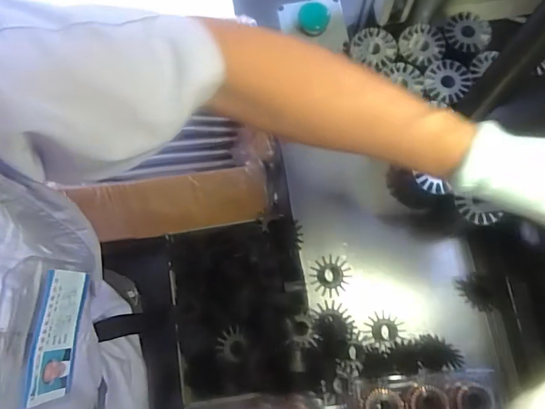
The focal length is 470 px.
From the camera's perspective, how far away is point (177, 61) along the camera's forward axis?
0.299m

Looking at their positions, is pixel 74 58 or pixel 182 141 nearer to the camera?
pixel 74 58

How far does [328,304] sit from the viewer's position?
1.845ft

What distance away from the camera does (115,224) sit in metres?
0.616

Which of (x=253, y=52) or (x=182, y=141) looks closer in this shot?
(x=253, y=52)

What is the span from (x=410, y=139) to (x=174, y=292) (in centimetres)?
39.5

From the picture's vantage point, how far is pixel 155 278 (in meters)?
1.010

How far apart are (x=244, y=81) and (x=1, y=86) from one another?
5.76 inches

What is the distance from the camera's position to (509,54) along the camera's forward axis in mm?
397

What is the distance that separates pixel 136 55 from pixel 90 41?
2.7 cm

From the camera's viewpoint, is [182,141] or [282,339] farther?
[182,141]

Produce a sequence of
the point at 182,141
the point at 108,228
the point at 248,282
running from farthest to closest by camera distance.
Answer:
1. the point at 182,141
2. the point at 108,228
3. the point at 248,282

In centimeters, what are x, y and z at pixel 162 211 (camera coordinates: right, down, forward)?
(-14.3, 0.9, 61.8)

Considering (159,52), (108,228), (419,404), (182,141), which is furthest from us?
(182,141)

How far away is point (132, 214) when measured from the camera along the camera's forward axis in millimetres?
614

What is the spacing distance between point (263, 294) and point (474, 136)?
12.73 inches

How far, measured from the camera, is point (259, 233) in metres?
0.612

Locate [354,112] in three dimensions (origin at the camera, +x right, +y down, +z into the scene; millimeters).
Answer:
(54, -61, 313)

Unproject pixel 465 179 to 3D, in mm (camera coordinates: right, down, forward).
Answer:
(121, -16, 298)

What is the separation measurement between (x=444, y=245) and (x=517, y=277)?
86 mm

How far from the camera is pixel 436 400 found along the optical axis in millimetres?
483

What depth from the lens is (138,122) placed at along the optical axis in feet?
0.963

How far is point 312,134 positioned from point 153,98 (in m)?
0.113
